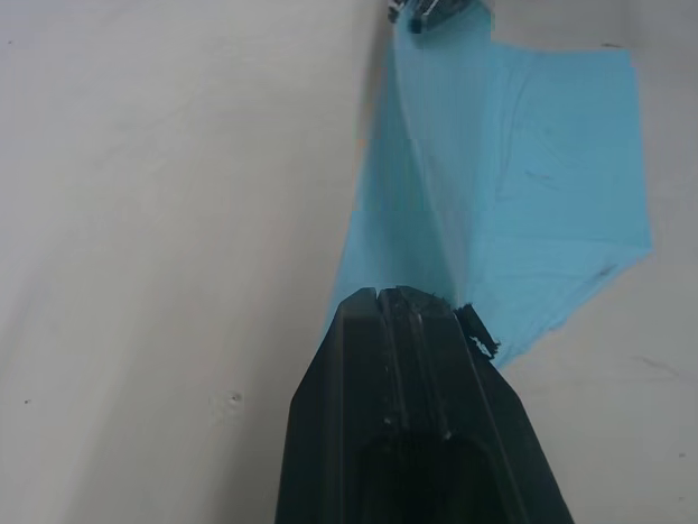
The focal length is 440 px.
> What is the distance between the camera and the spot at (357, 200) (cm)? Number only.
12.0
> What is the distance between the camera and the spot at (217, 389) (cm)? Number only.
10.3
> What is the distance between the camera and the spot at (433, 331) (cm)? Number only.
7.0
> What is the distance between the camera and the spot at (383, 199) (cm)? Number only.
11.4
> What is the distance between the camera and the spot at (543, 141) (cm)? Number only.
11.6
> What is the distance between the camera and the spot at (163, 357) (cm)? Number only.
10.9
